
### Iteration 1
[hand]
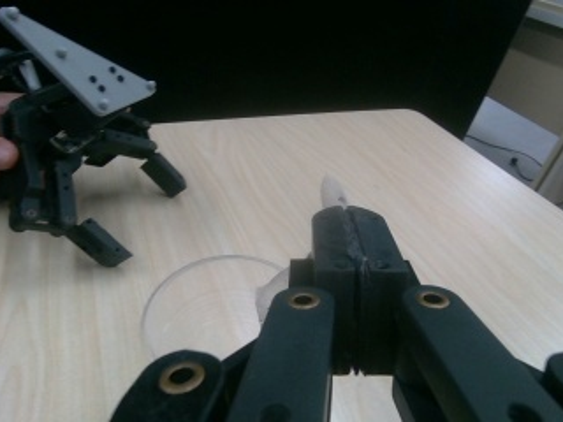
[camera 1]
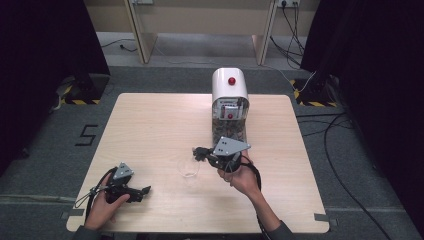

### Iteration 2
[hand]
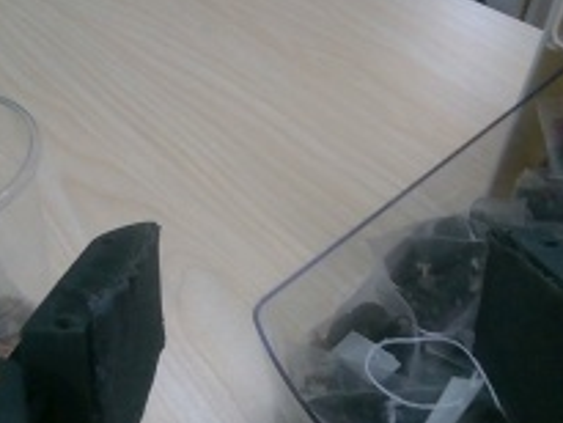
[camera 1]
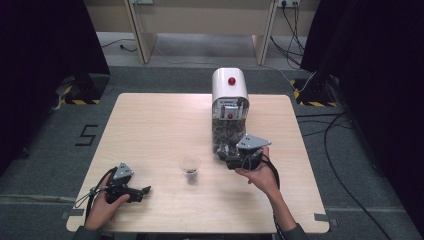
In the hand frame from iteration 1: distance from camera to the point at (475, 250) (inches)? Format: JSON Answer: {"estimate_in": 13.7}
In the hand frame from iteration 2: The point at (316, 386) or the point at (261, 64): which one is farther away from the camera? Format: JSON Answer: {"estimate": "point at (261, 64)"}
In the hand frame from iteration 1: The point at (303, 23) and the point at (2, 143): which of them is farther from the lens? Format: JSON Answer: {"estimate": "point at (303, 23)"}
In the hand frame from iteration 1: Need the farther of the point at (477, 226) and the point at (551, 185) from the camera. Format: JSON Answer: {"estimate": "point at (551, 185)"}
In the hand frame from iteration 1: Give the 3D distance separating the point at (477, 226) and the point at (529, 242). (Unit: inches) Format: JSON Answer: {"estimate_in": 2.0}
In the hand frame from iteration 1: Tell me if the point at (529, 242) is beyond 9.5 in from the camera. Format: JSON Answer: {"estimate": true}
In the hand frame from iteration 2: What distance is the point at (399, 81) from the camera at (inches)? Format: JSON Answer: {"estimate_in": 14.8}
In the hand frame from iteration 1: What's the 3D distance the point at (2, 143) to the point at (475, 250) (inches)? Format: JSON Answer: {"estimate_in": 15.0}
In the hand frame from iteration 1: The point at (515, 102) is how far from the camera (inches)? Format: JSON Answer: {"estimate_in": 59.7}
